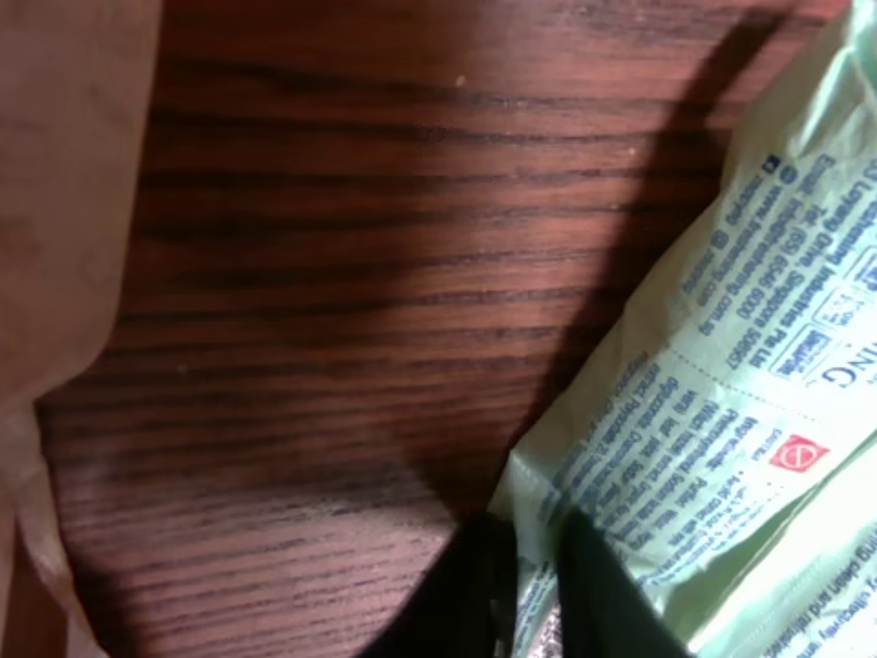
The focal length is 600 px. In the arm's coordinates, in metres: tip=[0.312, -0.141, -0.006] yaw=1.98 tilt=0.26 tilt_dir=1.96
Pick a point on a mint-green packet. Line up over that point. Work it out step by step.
Mint-green packet: at (876, 275)
Spot straight below the gripper: (523, 540)
Gap right in the picture ≈ 0.039 m
Gap up in the picture ≈ 0.047 m
Picture right, in the arm's axes = (cos(yaw), sin(yaw)) = (cos(1.98), sin(1.98)) = (-0.398, 0.917)
Picture up, in the arm's axes = (-sin(yaw), cos(yaw)) = (-0.917, -0.398)
Move = gap right · picture right + gap up · picture up = 0.039 · (-0.398, 0.917) + 0.047 · (-0.917, -0.398) = (-0.059, 0.017) m
Goal = tip + move = (0.312, -0.141) + (-0.059, 0.017) = (0.253, -0.124) m
Length of the move = √((-0.059)² + 0.017²) = 0.061 m
Lined up to begin with (within 0.02 m)? 0.061 ≥ 0.02, so no
